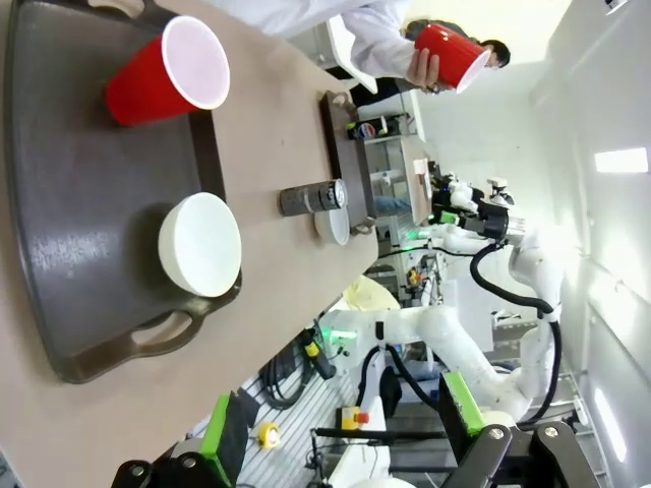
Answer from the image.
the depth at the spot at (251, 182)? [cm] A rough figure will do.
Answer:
58 cm
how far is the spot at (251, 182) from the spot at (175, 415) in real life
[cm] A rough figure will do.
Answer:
37 cm
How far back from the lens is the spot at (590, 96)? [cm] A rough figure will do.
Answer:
265 cm
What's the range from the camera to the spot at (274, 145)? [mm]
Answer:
659 mm
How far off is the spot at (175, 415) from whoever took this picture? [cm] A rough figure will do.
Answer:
39 cm
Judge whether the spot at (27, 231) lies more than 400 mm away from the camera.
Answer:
no
